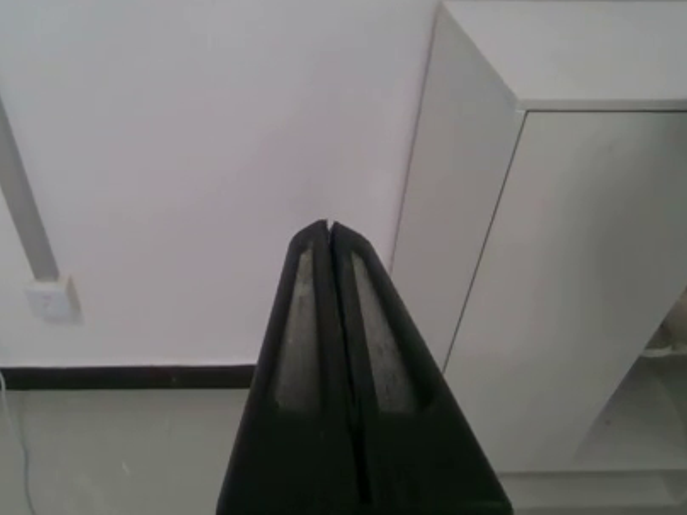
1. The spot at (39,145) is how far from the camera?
Roughly 65.8 cm from the viewpoint.
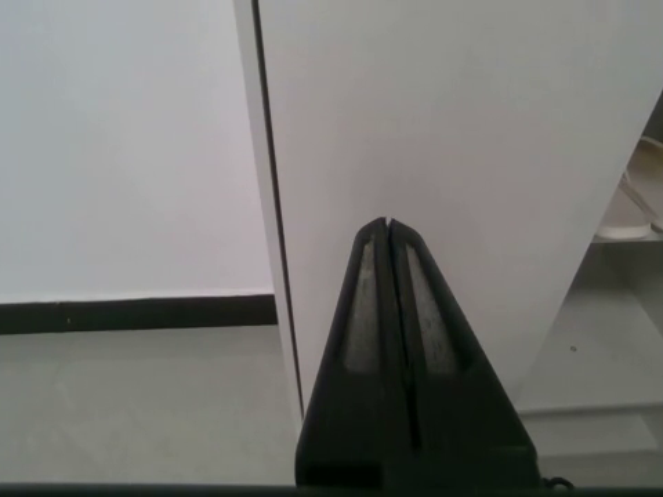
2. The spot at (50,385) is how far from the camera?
Roughly 64.3 cm from the viewpoint.
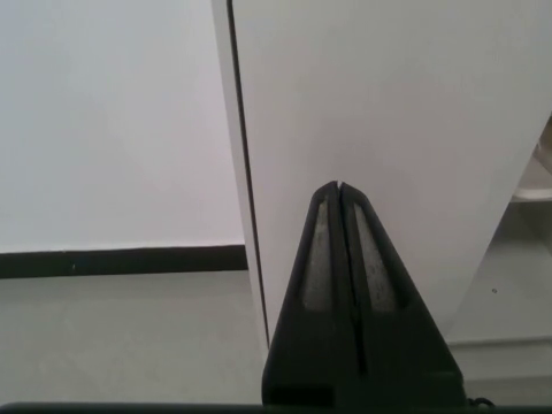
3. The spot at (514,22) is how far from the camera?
Roughly 20.6 cm from the viewpoint.
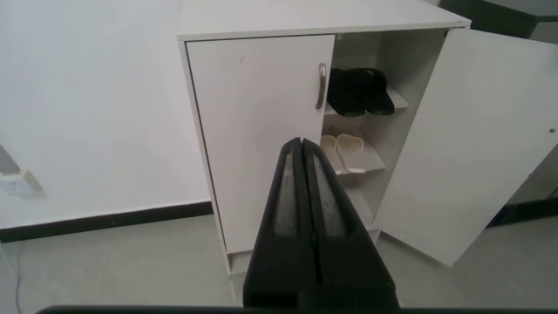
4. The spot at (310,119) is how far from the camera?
Roughly 51.6 cm from the viewpoint.
